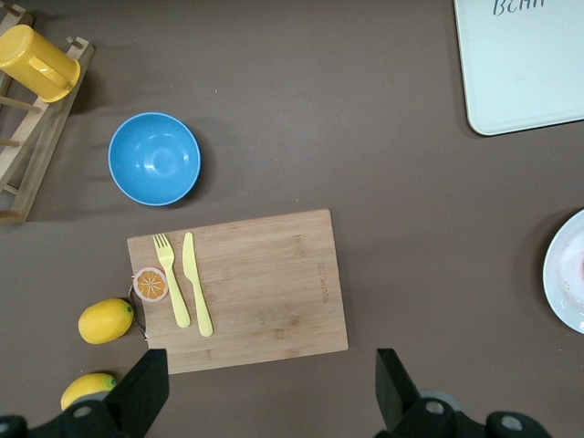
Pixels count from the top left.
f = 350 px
* **the wooden cutting board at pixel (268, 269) L/R of the gripper:** Left.
* **jaw tips to the wooden cutting board forward along the gripper's axis:** 40.2 cm.
